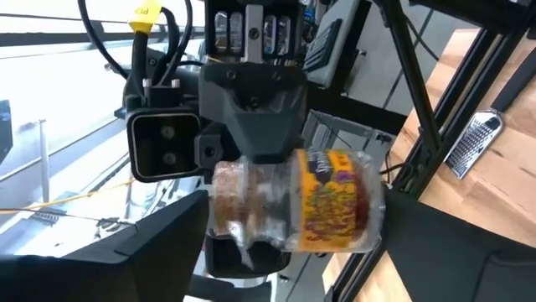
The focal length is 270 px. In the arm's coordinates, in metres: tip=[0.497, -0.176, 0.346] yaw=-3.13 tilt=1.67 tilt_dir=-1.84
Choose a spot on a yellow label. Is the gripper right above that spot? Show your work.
Yellow label: at (328, 226)
Spot straight below the gripper: (295, 200)
Gap right in the picture ≈ 0.000 m
Gap up in the picture ≈ -0.019 m
Picture right, in the arm's axes = (cos(yaw), sin(yaw)) = (cos(-3.13), sin(-3.13)) = (-1.000, -0.012)
Picture up, in the arm's axes = (-sin(yaw), cos(yaw)) = (0.012, -1.000)
Move = gap right × picture right + gap up × picture up = 0.000 × (-1.000, -0.012) + (-0.019) × (0.012, -1.000) = (0.000, 0.019) m
Goal = tip + move = (0.497, -0.176) + (0.000, 0.019) = (0.497, -0.157) m
Distance to move = √(0.000² + 0.019²) = 0.019 m
Lined up (within 0.02 m)? 0.019 < 0.02, so yes
